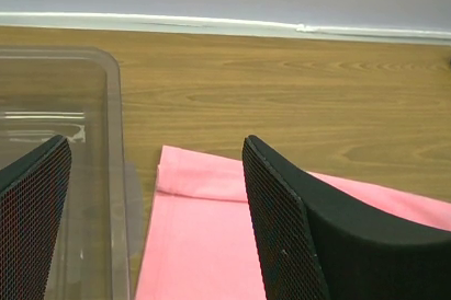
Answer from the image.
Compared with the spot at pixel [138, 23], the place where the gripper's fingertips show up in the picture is lower.
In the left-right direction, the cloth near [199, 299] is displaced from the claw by 0.03 metres right.
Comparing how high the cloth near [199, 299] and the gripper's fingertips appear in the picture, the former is lower.
